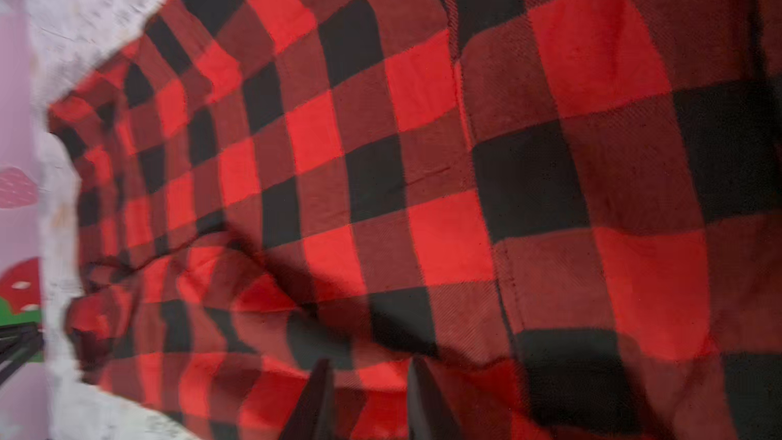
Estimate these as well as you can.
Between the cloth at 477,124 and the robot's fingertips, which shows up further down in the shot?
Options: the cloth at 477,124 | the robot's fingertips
the robot's fingertips
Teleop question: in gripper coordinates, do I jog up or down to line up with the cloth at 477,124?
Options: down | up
up
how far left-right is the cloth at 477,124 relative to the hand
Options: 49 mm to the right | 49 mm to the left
49 mm to the right
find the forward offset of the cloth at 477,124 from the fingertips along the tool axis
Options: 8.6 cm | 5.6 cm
8.6 cm
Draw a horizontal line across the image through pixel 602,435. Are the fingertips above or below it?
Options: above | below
above
